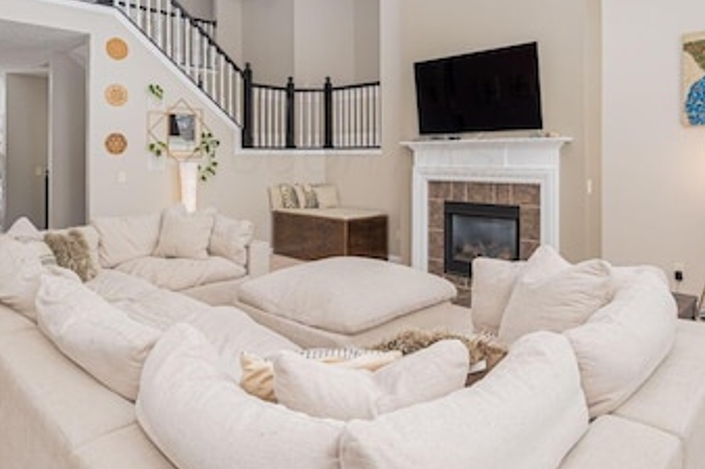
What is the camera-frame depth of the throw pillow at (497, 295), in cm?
267.4
